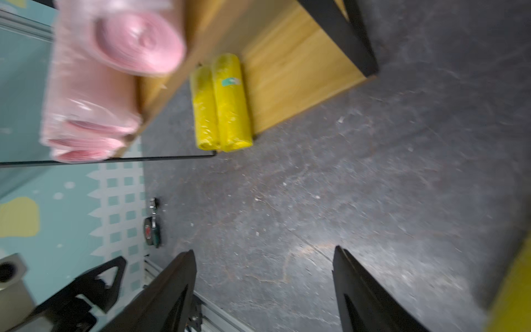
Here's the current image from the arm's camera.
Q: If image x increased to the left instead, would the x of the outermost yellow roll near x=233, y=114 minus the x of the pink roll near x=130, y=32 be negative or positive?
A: Negative.
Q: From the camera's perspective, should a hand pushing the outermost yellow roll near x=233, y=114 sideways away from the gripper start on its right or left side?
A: Right.
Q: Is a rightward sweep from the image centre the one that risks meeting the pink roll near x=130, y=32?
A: No.
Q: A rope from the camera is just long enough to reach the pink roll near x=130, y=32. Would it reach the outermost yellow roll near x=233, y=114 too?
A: No.
